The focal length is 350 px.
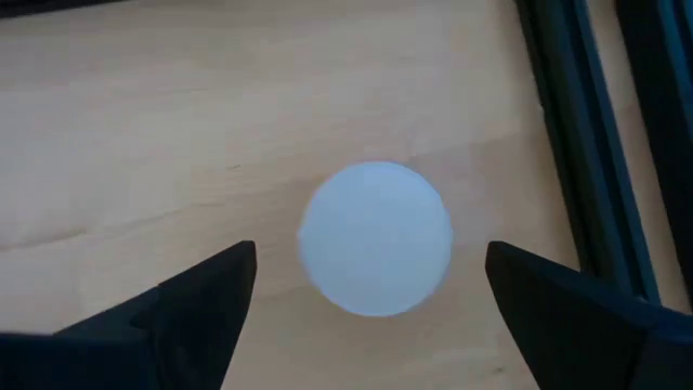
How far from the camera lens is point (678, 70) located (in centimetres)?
16.5

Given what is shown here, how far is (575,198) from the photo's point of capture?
172 mm

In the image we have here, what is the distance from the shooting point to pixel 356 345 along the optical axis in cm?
16.5

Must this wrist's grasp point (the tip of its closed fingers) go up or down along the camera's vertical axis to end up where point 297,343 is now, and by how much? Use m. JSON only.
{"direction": "down", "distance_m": 0.051}

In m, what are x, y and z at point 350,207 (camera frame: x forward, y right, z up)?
(0.099, 0.002, -0.004)

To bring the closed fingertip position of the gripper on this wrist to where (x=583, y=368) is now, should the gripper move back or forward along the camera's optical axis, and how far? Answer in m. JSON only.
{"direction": "back", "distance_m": 0.036}

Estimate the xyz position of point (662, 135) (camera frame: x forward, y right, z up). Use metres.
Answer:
(0.176, 0.162, 0.030)

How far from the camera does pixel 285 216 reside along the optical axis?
163mm

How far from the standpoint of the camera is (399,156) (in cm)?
16.9

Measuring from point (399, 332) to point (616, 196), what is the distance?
0.120 m

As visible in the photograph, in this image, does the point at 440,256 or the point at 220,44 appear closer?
the point at 440,256

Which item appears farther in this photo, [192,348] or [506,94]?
[506,94]

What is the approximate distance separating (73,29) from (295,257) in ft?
0.468

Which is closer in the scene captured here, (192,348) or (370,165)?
(192,348)

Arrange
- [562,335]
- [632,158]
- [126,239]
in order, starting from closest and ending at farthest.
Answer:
[562,335], [126,239], [632,158]

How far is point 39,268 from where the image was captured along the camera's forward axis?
15.2cm

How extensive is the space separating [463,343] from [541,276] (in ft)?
0.333

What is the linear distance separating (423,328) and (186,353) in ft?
0.418

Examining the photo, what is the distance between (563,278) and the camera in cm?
7.9

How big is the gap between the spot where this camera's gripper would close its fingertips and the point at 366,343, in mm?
77

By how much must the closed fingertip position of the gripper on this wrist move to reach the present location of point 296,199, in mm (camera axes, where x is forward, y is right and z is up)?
(55, -33, 16)

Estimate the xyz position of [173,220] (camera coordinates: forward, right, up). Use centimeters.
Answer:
(15.8, -7.7, -1.2)

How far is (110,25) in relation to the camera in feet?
0.516

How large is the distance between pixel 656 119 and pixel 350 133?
15.7 centimetres

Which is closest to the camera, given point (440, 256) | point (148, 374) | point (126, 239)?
point (148, 374)

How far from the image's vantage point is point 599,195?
161 mm

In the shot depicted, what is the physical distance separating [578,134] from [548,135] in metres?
0.017
